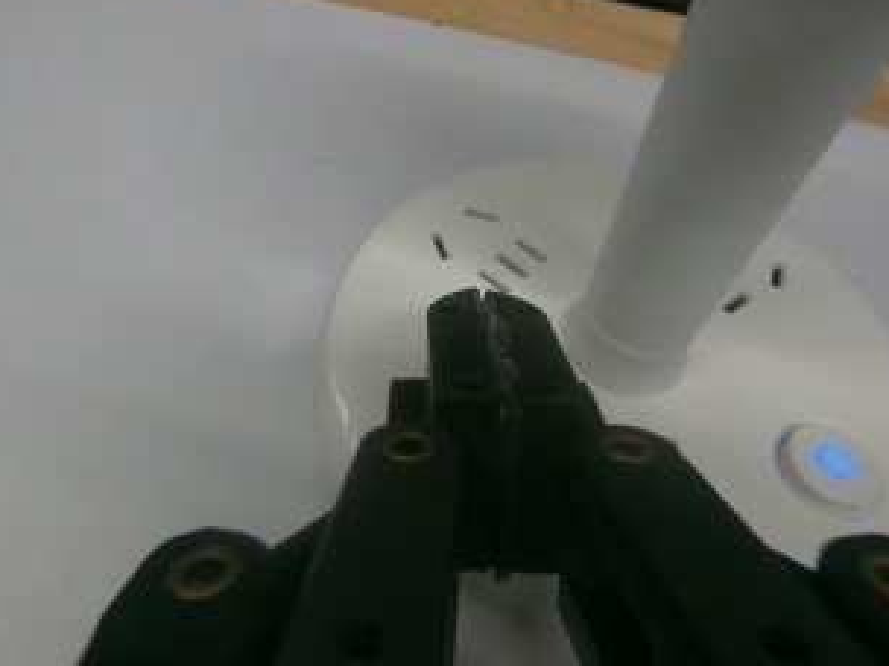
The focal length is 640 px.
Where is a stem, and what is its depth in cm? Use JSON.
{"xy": [735, 153], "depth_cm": 7.9}
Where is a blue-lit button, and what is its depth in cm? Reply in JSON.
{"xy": [831, 460], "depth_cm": 11.0}
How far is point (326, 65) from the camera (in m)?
0.232
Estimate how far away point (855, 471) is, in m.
0.109
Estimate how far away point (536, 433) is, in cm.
7.5
